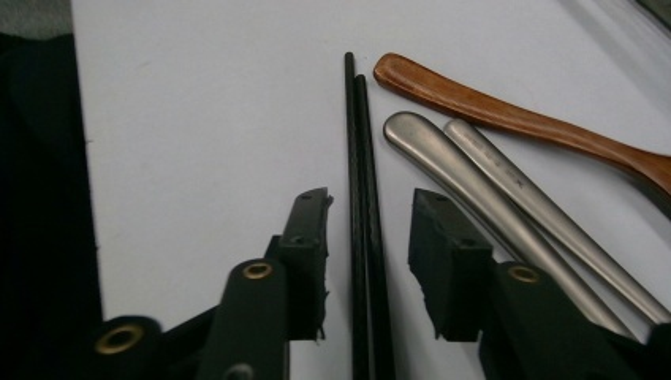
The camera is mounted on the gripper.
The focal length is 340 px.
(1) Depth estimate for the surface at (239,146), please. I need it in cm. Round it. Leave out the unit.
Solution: 15
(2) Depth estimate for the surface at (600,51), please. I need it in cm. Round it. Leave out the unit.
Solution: 15
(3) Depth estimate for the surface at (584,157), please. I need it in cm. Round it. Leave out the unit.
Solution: 13
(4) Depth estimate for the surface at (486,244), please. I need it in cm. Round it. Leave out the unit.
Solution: 7
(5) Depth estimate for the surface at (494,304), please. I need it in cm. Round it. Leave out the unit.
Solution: 7
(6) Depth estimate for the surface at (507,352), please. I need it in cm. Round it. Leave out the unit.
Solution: 6
